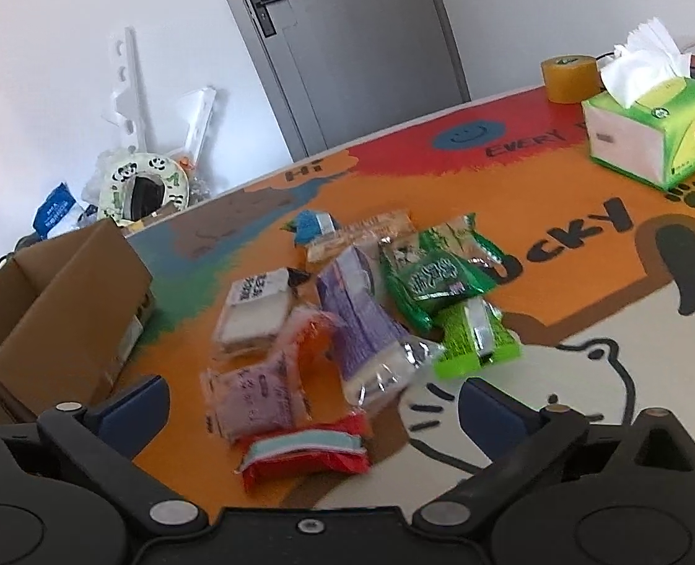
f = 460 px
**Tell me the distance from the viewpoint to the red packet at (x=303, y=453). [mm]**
about 219mm

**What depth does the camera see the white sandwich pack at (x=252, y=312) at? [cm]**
about 32cm

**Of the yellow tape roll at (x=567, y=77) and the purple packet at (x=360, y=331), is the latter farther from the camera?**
no

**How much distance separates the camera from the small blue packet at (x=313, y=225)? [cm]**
about 40cm

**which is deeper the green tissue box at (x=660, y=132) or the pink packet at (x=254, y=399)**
the green tissue box

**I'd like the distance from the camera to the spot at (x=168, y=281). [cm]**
about 47cm

